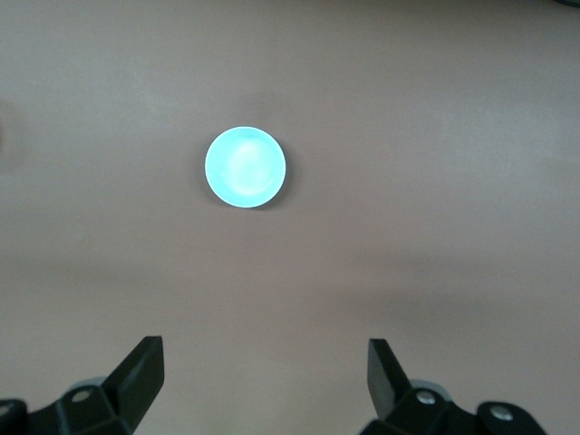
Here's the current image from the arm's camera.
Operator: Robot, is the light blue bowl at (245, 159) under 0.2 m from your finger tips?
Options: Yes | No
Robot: No
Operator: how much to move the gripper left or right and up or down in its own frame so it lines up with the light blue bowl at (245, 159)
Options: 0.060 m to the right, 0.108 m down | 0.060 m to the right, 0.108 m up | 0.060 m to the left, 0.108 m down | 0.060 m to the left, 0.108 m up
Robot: 0.060 m to the left, 0.108 m up
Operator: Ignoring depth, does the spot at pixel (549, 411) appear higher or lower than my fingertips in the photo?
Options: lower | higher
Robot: lower
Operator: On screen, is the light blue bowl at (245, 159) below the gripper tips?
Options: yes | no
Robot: no
